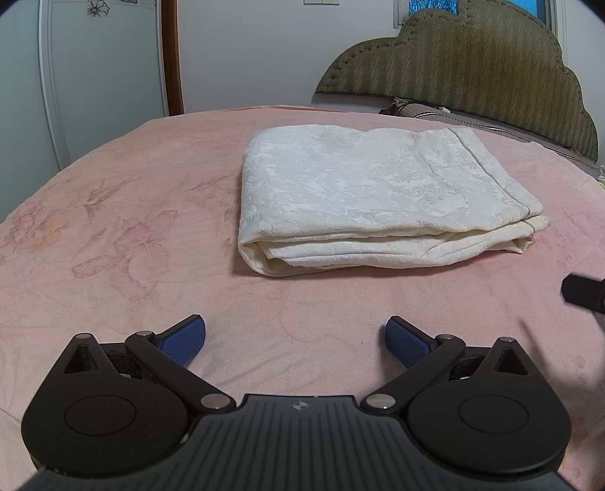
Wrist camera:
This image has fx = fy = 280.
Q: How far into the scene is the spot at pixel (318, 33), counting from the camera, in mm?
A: About 1035 millimetres
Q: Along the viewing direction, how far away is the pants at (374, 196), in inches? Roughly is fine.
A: About 9 inches
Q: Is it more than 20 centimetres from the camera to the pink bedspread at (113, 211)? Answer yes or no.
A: Yes
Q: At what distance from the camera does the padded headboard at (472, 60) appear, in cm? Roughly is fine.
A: About 97 centimetres
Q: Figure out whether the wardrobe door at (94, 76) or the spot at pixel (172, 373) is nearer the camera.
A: The spot at pixel (172, 373)
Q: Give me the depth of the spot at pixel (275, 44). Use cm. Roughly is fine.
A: About 108 centimetres
